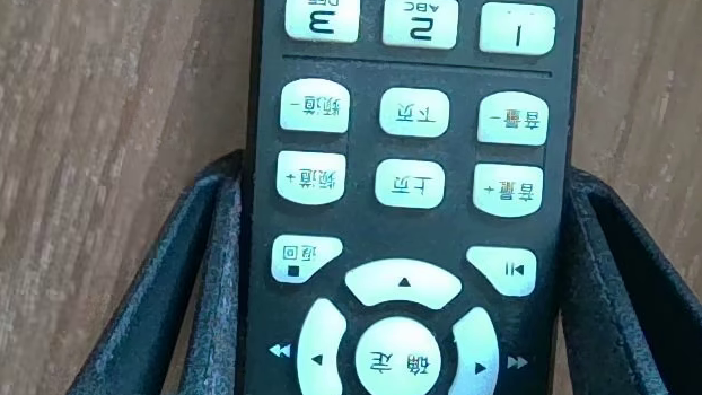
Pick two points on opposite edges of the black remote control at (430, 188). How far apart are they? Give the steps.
Real size: about 4.0 cm
Edge pixels: (248, 177), (561, 197)
Size in the image = sqrt((561 - 248)^2 + (197 - 177)^2) = 314 px
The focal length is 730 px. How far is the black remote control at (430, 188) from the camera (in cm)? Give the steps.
Depth = focal length * real size / size in the image = 730 * 4.0 / 314 = 9.3 cm
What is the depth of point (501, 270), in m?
0.093
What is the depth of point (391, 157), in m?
0.092
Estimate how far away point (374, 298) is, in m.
0.093
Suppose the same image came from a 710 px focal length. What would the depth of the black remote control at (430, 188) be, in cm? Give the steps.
Depth = focal length * real size / size in the image = 710 * 4.0 / 314 = 9.0 cm
